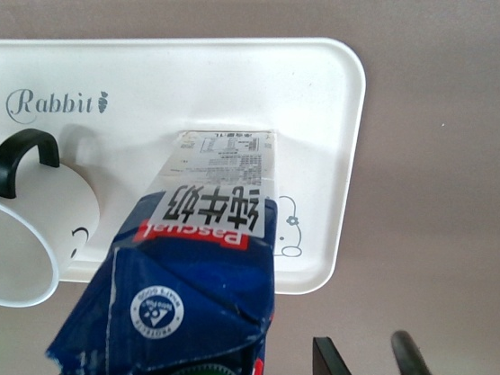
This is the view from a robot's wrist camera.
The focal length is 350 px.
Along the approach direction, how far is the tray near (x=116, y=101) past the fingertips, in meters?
About 0.119 m
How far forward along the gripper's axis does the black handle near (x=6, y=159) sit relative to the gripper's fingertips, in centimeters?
About 6.8 cm
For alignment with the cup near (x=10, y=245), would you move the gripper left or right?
Left
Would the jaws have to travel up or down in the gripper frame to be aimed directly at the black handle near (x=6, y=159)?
Up
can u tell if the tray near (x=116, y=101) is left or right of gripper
Left
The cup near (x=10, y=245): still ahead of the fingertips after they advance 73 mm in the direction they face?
Yes
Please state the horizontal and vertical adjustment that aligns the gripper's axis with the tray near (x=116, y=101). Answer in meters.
Left: 0.077 m / up: 0.136 m
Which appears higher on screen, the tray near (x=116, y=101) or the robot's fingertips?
The tray near (x=116, y=101)
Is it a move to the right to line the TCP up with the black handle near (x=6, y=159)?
No
